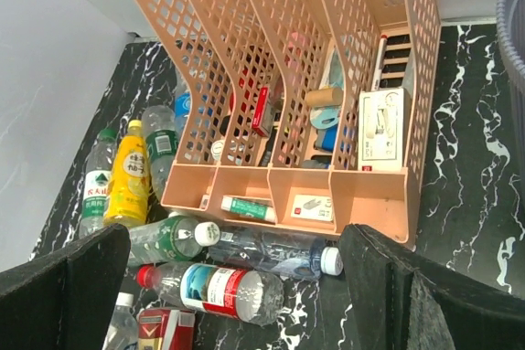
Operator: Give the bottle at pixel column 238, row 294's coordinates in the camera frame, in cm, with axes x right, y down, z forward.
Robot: (-2.2, 13.3, 48.0)
